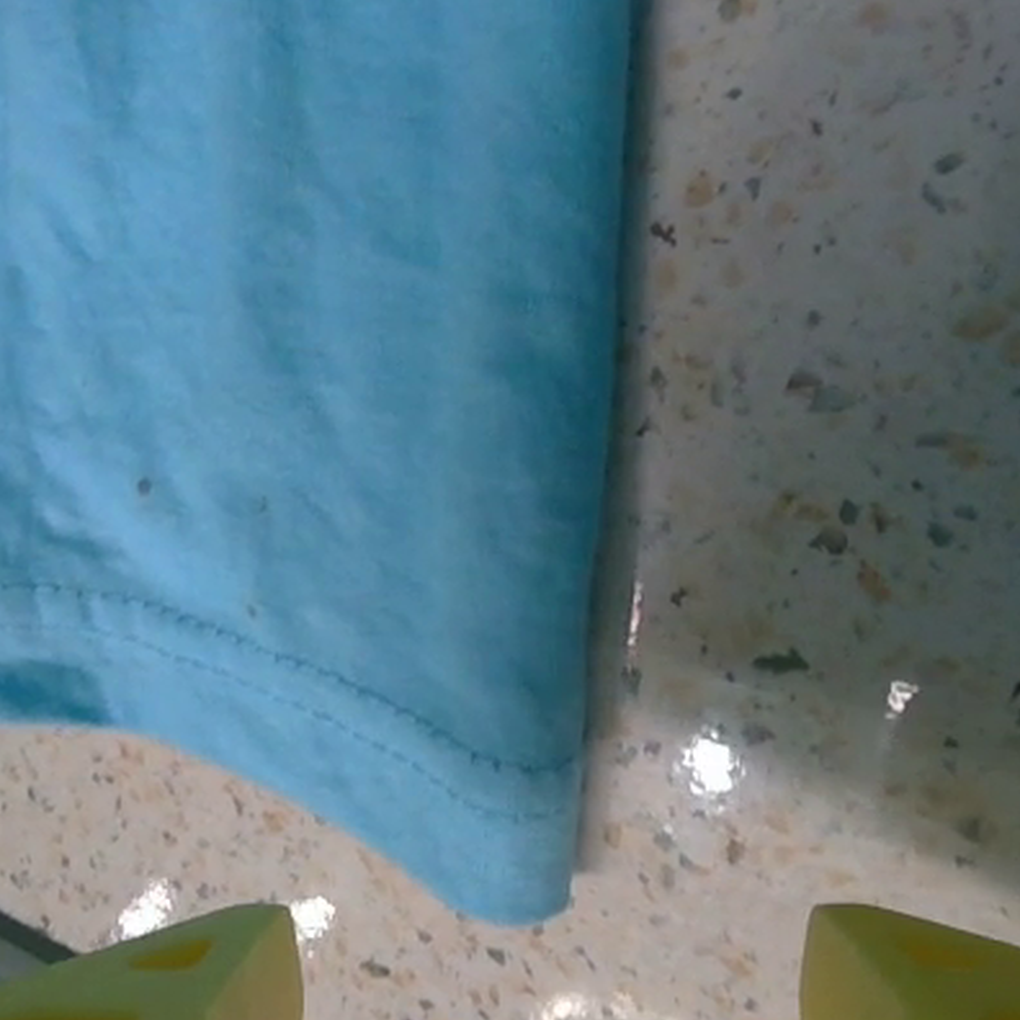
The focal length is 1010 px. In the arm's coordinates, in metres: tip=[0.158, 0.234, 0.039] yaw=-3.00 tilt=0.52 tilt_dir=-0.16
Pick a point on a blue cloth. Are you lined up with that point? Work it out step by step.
Blue cloth: at (160, 305)
Going straight down, the gripper lands at: (670, 808)
Offset right in the image ≈ -0.072 m
Offset up in the image ≈ 0.056 m
Image right, in the arm's axes = (cos(yaw), sin(yaw)) = (cos(-3.00), sin(-3.00)) = (-0.990, -0.141)
Image up, in the arm's axes = (-sin(yaw), cos(yaw)) = (0.141, -0.990)
Move = offset right × image right + offset up × image up = -0.072 × (-0.990, -0.141) + 0.056 × (0.141, -0.990) = (0.079, -0.045) m
Goal = tip + move = (0.158, 0.234) + (0.079, -0.045) = (0.237, 0.189) m
Length of the move = √(0.079² + (-0.045)²) = 0.091 m
Lined up (within 0.02 m)? 0.091 ≥ 0.02, so no
